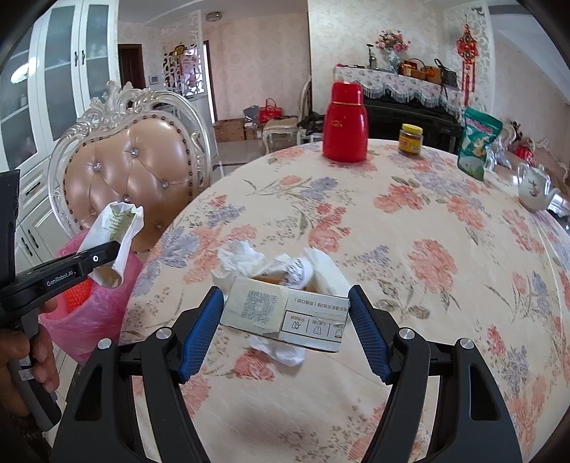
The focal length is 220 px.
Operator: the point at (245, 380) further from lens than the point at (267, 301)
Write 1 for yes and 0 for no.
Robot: 1
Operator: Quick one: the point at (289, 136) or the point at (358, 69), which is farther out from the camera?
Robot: The point at (289, 136) sits farther back.
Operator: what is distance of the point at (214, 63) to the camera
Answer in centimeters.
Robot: Depth: 293.6 centimeters.
